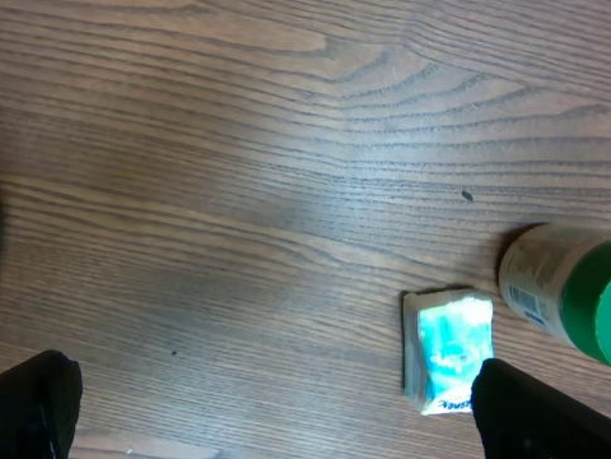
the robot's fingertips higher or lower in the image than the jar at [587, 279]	Lower.
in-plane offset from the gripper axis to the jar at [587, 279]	Right by 15.4 cm, down by 3.8 cm.
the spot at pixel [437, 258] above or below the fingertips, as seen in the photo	Above.
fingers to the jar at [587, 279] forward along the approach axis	9.9 cm.
